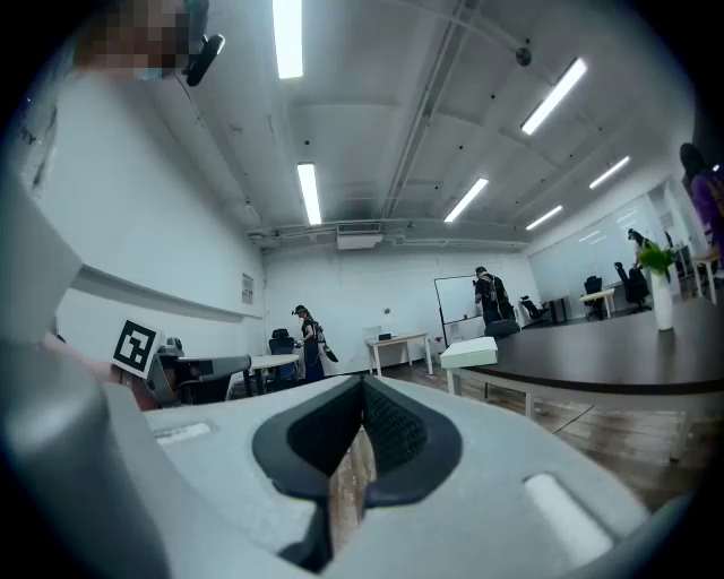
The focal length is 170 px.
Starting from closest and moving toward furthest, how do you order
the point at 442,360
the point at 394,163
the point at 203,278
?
the point at 442,360
the point at 203,278
the point at 394,163

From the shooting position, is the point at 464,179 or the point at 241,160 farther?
the point at 464,179

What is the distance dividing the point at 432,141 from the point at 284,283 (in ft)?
13.484

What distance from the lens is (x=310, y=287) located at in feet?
12.686

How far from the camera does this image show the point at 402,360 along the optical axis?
3.730 meters

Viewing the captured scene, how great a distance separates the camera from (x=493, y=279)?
2.730 metres

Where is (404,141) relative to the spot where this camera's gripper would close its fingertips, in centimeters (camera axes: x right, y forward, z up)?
(63.7, 194.5, 229.3)

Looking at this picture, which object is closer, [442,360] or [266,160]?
[442,360]

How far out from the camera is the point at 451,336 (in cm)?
366.0

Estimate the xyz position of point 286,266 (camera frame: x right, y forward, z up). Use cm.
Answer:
(-181.3, 391.1, 60.7)

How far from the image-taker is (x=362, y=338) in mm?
3732

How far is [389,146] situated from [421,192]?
5.250 ft

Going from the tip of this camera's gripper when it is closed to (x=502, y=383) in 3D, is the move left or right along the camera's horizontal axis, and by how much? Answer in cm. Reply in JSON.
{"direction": "right", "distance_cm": 53.1}

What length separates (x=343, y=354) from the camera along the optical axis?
3621mm

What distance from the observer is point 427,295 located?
13.529 ft

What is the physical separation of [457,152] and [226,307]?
473.2 centimetres

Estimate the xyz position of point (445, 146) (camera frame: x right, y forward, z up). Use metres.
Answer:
(1.435, 2.278, 2.516)

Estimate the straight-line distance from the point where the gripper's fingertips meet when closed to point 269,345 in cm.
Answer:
392.4

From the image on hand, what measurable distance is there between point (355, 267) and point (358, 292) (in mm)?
617

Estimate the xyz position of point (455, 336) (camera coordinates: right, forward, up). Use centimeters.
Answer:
(218.9, 368.9, -105.8)

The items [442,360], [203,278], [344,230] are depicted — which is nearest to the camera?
[442,360]

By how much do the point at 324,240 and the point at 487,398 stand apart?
4.288 meters

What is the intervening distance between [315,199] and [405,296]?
288.6cm

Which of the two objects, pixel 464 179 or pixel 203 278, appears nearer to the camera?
pixel 203 278

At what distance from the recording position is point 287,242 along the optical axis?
4.030m

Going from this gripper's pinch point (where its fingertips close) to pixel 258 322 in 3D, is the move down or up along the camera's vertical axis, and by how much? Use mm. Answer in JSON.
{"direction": "down", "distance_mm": 620}

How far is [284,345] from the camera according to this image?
3.398m
